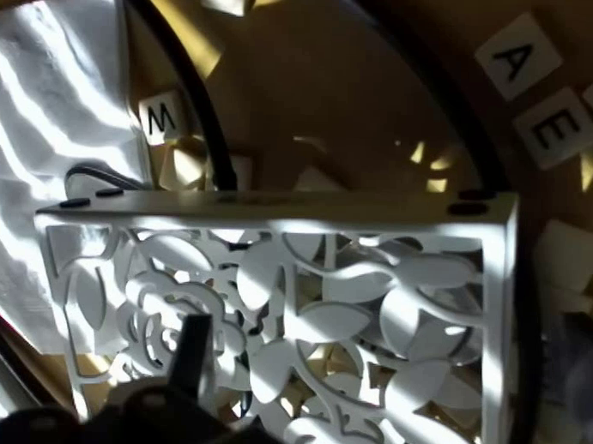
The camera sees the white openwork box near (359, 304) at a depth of 0.187 meters.
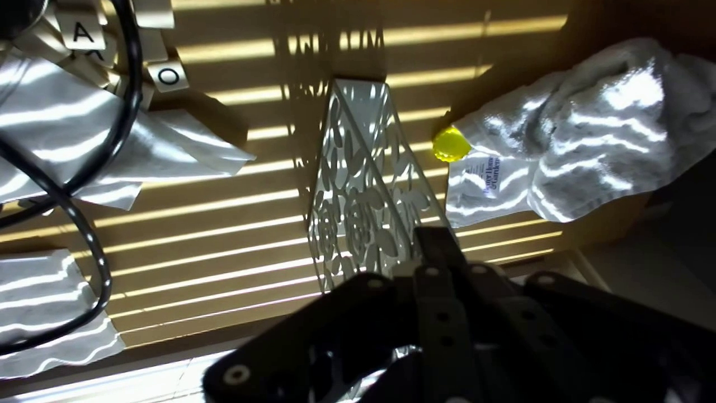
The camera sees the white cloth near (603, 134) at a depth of 0.327 meters.
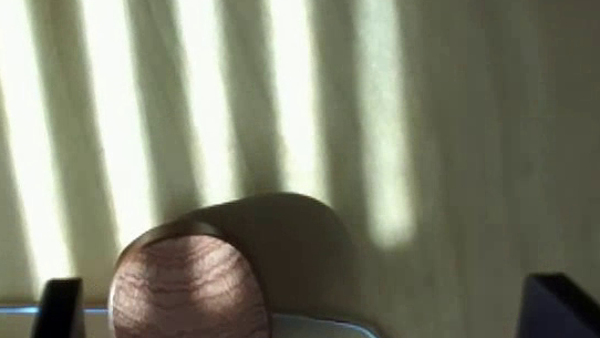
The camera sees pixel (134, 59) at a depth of 0.262 meters.
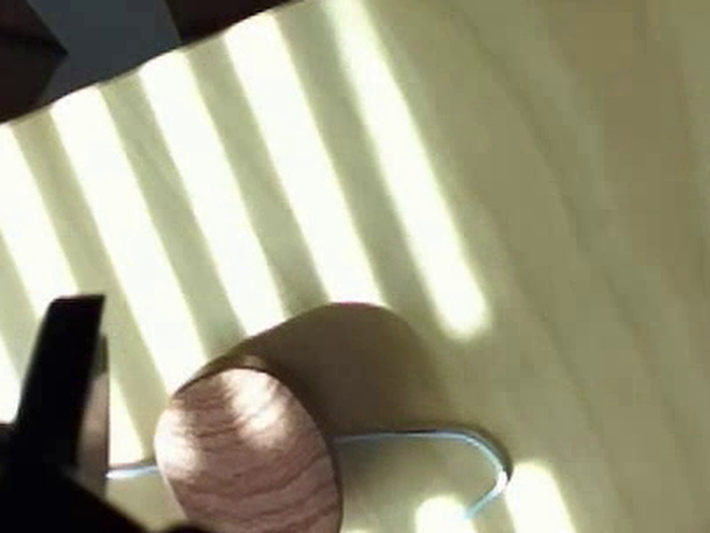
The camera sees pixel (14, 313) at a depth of 0.410 meters.
